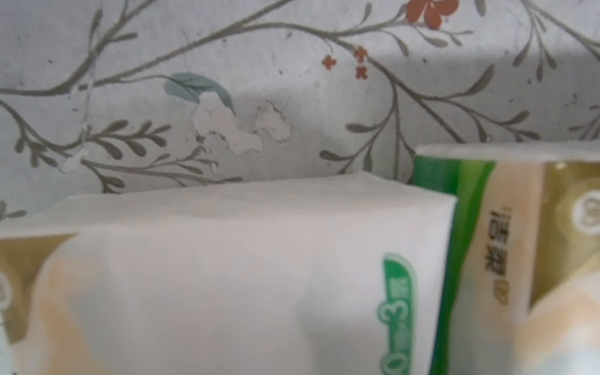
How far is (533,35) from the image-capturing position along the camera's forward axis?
12.8 centimetres

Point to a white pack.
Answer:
(217, 330)

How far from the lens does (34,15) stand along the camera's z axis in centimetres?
9.9

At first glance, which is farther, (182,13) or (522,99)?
(522,99)

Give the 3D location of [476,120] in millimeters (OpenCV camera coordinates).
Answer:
(52, -18, 127)

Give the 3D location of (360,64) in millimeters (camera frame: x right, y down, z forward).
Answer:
(16, -33, 119)

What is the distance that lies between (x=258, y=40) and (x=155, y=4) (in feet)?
0.099

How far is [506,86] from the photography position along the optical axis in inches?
5.04

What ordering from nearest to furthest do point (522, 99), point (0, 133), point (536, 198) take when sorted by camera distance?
point (536, 198)
point (0, 133)
point (522, 99)

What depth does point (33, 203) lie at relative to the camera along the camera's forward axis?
0.340 feet

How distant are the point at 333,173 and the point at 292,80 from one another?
0.096ft

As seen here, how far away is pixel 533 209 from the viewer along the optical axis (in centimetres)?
7.6

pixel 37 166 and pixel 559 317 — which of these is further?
pixel 37 166

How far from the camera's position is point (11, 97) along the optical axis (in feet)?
0.328

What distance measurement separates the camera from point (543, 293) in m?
0.076

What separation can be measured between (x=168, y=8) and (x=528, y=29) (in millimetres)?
106

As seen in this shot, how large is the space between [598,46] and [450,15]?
4.7cm

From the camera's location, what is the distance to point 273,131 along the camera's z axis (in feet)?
0.380
